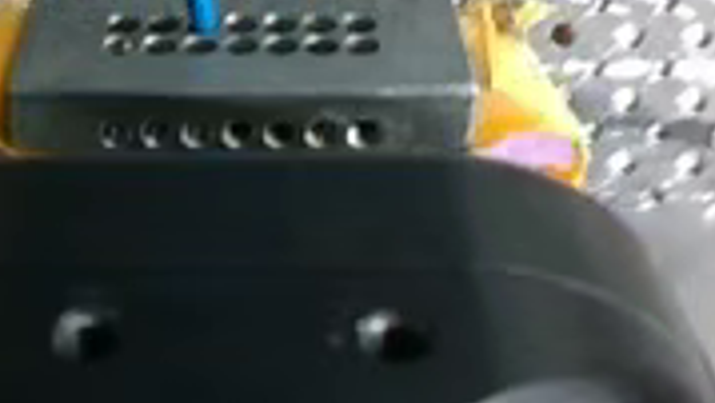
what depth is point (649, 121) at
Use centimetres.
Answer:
About 39.1 centimetres.
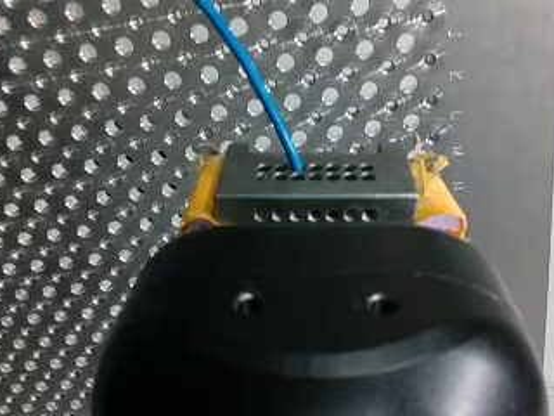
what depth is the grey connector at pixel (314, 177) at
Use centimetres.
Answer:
About 12.8 centimetres.
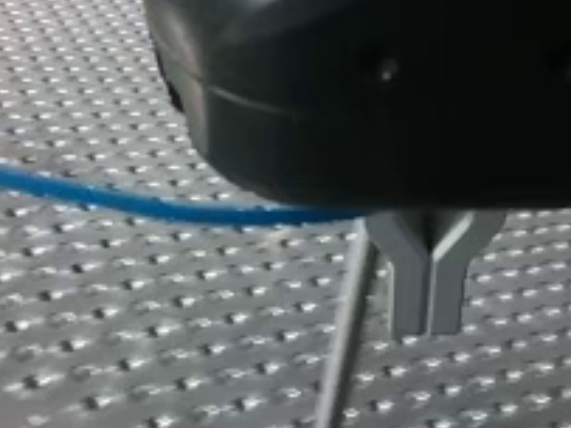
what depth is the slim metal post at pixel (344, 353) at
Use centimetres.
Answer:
About 23.1 centimetres.
